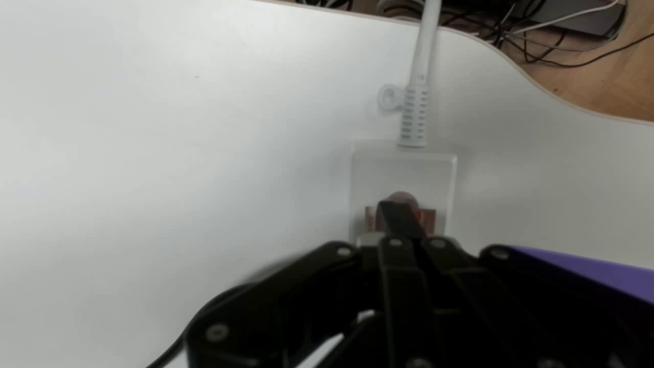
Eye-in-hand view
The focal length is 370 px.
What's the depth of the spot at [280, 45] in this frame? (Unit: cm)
The depth is 20 centimeters.
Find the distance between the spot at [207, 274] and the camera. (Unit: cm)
24 centimeters or so.
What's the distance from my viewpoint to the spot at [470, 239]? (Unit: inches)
Roughly 9 inches from the viewpoint.
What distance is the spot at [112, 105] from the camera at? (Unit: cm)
Looks like 22 centimeters.
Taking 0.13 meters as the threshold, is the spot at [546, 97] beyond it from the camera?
yes
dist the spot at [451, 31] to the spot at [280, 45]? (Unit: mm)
Straight line: 89 millimeters.
